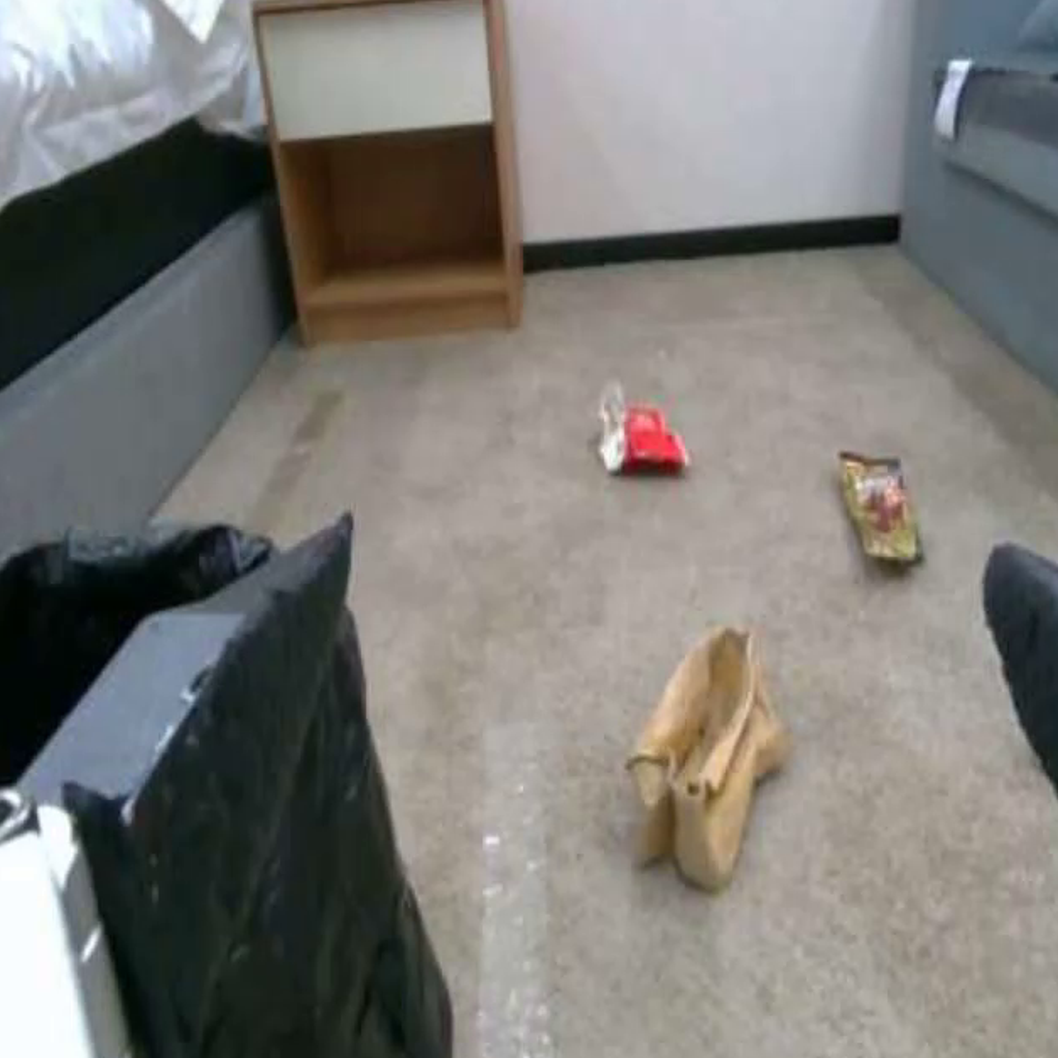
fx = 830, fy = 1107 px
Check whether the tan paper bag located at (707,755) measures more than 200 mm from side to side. No.
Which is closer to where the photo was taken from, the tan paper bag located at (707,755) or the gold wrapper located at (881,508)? The tan paper bag.
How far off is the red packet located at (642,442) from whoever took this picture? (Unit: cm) 106.4 cm.
